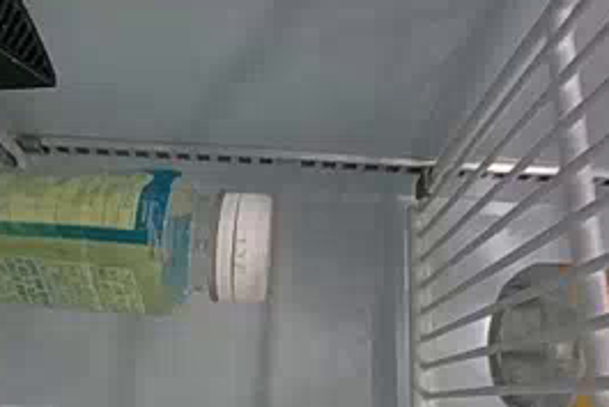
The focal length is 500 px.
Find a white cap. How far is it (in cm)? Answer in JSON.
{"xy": [244, 249], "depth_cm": 16.5}
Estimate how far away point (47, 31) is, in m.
0.239
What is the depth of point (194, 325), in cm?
34.3
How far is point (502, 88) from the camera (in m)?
0.232
